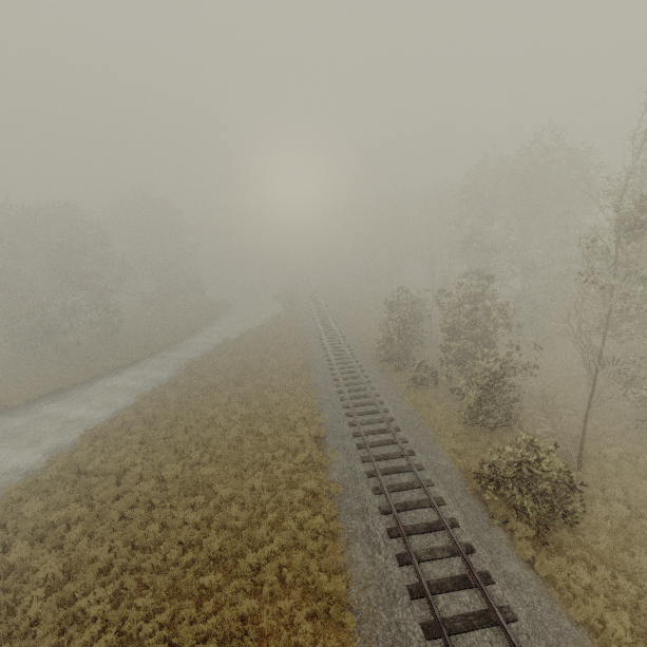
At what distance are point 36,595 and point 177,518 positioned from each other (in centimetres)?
432

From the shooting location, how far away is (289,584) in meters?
10.5

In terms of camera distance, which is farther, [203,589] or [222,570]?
[222,570]

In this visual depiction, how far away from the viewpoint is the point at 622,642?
27.2 feet

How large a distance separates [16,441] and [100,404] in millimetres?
4788

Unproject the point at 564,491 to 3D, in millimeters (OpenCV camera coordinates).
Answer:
(8351, 5843, 11506)

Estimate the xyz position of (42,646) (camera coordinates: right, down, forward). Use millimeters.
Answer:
(-7597, 8768, 9200)

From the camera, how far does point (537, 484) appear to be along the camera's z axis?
36.3ft

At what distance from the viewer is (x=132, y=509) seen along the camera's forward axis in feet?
43.8

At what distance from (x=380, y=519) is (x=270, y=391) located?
13620 millimetres

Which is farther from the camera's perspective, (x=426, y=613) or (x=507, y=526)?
(x=507, y=526)

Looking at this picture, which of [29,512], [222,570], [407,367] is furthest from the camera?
[407,367]

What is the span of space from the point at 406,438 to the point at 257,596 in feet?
30.0

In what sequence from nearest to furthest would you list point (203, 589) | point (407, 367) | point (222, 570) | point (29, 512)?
point (203, 589) → point (222, 570) → point (29, 512) → point (407, 367)

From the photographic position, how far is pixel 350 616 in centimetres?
904

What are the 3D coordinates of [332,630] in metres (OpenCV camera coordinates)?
(0.27, 8.52, 9.26)

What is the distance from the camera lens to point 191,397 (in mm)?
23743

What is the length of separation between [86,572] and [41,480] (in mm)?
7397

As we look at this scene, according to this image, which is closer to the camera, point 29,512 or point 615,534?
point 615,534

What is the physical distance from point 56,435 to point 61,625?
13.8 m

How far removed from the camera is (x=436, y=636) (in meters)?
8.34

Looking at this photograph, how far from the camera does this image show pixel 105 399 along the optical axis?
2514 centimetres

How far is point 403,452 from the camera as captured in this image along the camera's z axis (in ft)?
50.5
